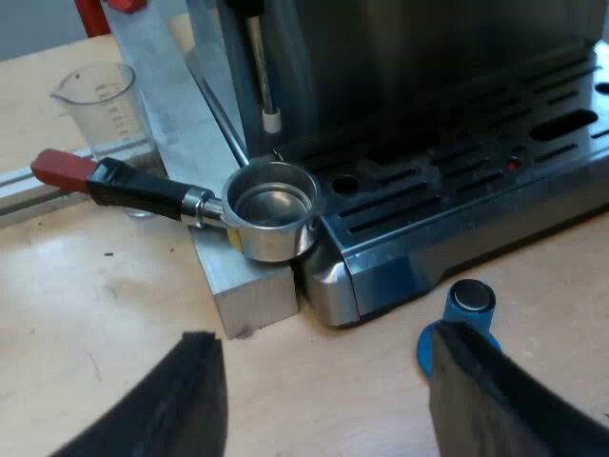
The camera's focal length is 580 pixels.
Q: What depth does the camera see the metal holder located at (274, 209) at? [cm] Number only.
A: 36.8
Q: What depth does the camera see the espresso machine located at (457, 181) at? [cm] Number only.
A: 39.0
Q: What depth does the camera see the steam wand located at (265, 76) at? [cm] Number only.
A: 37.4
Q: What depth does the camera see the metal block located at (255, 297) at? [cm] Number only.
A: 36.5
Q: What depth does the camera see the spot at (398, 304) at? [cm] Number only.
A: 39.5
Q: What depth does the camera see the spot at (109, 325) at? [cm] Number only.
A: 40.3
